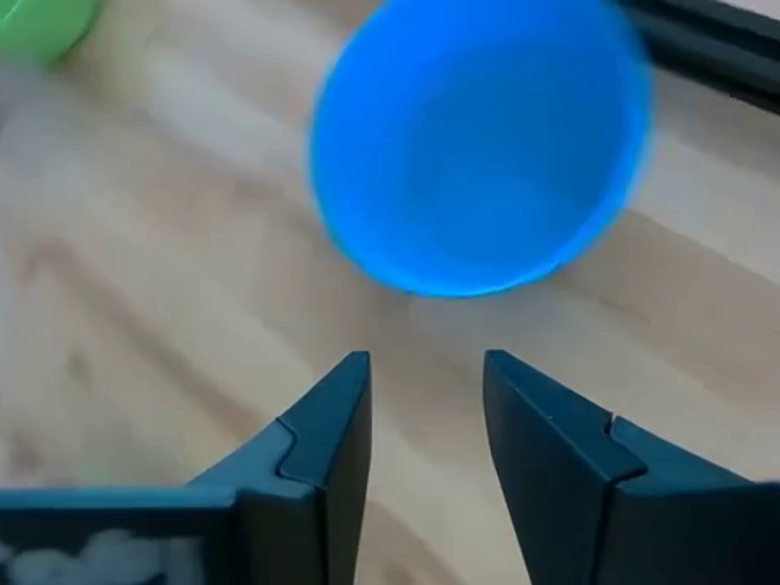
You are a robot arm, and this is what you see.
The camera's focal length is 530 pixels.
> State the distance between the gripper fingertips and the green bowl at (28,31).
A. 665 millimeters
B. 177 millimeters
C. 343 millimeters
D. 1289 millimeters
C
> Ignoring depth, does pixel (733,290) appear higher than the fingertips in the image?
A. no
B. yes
B
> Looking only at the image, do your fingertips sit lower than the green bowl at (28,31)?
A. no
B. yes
B
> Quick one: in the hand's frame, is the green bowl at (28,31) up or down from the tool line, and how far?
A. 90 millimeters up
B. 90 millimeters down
A
